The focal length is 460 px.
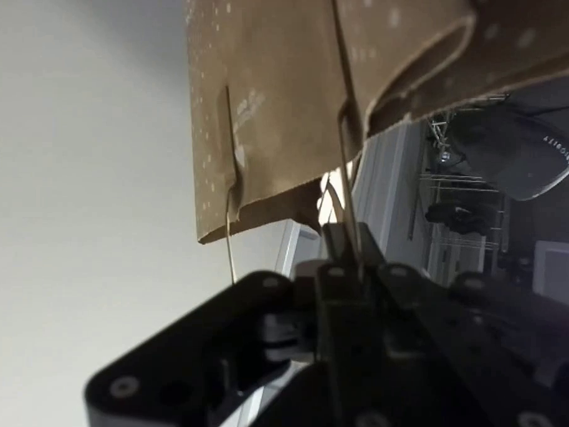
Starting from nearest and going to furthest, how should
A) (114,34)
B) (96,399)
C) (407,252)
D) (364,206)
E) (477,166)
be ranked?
(96,399) < (114,34) < (477,166) < (364,206) < (407,252)

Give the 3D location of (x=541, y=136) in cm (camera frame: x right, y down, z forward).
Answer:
(43.5, -13.0, 79.6)

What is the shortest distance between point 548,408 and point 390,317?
0.052 m

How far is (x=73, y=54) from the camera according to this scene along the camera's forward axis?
1.583 feet

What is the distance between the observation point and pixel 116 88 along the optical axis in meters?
0.541

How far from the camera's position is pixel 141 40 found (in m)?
0.568

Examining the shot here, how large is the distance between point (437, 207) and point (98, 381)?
2.458 meters

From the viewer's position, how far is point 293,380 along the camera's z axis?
0.091 metres

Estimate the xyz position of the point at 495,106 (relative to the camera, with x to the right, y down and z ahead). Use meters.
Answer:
(0.383, -0.195, 0.851)

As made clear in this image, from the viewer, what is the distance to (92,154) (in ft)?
1.704

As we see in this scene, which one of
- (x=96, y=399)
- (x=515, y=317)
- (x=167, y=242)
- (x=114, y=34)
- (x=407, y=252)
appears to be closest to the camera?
(x=96, y=399)

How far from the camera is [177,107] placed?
642 millimetres

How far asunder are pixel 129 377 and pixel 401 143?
1.961 m

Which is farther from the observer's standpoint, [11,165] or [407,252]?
[407,252]

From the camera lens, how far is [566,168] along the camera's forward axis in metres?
0.808

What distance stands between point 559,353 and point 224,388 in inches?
3.01

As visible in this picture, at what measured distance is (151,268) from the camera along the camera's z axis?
630 mm

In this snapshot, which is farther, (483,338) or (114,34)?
(114,34)

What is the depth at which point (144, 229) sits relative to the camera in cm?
61.1

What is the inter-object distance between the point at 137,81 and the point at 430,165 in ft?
6.635

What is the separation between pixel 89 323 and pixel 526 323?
1.747 feet

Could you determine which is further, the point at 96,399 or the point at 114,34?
the point at 114,34

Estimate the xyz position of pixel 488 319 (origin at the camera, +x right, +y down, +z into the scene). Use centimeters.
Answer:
(5.1, 2.7, 11.7)
